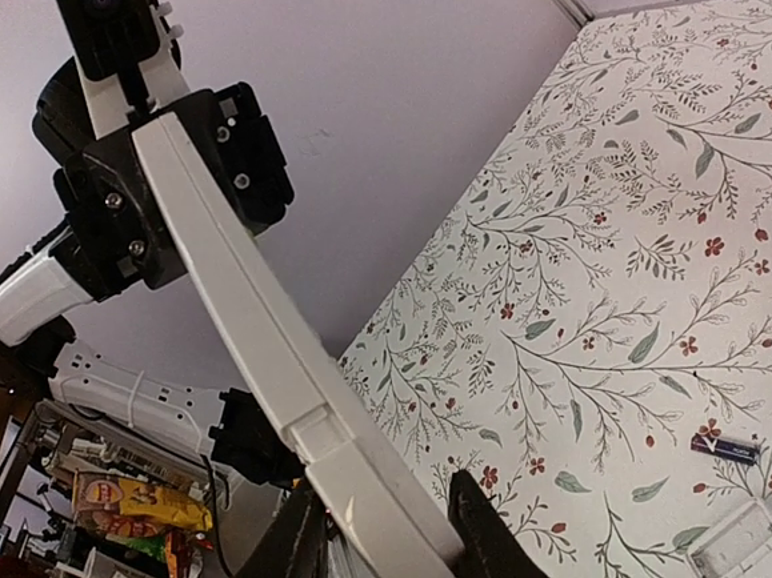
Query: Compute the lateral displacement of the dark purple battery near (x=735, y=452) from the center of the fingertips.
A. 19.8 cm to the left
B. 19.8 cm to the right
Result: B
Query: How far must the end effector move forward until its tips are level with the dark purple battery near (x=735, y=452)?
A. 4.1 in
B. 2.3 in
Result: B
